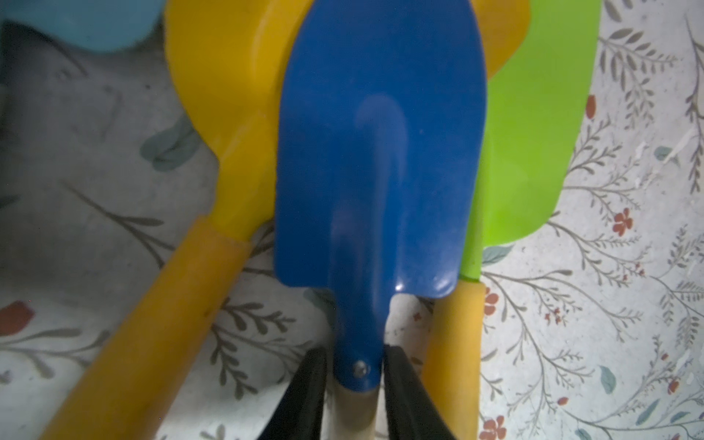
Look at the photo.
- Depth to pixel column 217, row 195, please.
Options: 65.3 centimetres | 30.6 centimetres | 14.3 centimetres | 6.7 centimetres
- 6.7 centimetres
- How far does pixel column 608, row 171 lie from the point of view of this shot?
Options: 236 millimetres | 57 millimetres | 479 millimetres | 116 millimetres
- 116 millimetres
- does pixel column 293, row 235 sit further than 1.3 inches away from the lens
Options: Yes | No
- Yes
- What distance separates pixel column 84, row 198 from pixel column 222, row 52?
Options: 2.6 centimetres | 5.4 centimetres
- 5.4 centimetres
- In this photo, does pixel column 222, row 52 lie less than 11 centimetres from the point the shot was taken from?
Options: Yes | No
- Yes
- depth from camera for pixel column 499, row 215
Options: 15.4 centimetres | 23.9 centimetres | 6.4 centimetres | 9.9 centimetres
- 9.9 centimetres
